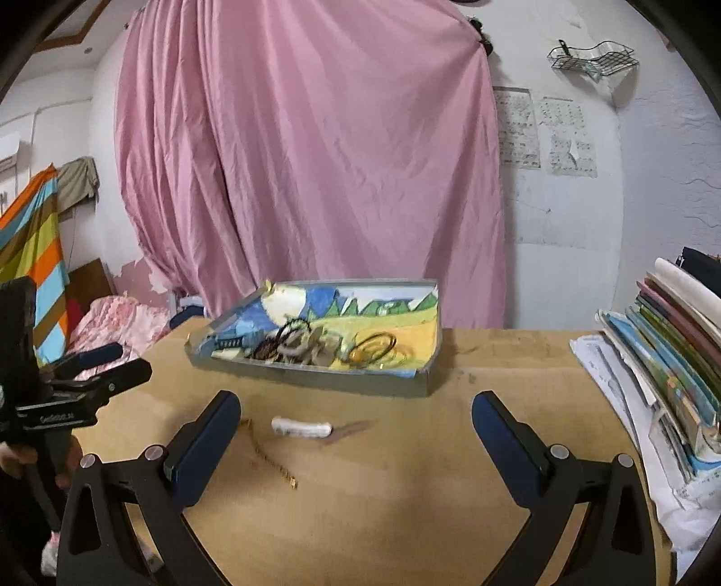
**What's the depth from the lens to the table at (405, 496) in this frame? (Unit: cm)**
approx. 17.4 centimetres

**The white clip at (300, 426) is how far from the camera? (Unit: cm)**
approx. 24.6 centimetres

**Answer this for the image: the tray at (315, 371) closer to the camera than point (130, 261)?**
yes

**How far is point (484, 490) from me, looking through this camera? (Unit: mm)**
approx. 163 millimetres

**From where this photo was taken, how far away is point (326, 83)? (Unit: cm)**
approx. 66.5 centimetres

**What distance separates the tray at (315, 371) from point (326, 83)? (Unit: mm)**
approx. 899 millimetres

